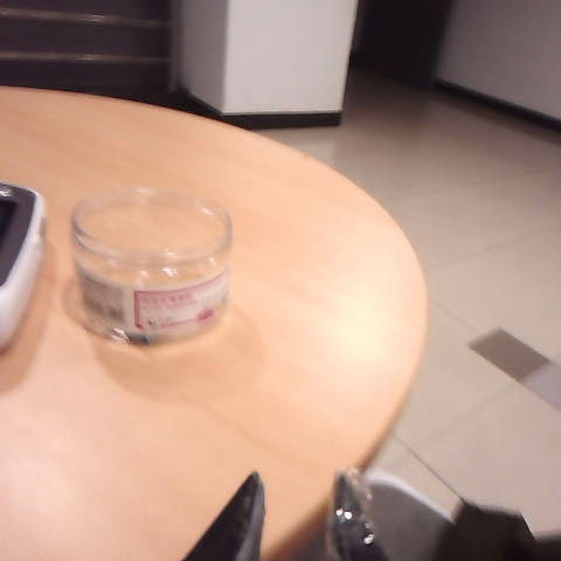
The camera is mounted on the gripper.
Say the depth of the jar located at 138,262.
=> About 0.308 meters.
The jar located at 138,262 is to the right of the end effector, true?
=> No
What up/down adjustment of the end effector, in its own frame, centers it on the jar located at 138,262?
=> Down 0.071 meters.
